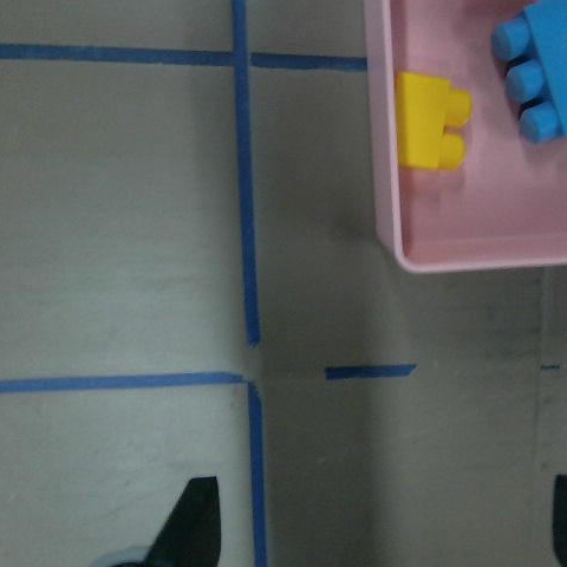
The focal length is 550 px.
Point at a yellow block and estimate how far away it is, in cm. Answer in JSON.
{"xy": [429, 106], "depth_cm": 39.0}
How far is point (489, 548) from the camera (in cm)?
49.3
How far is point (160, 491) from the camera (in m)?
0.440
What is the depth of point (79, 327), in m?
0.409
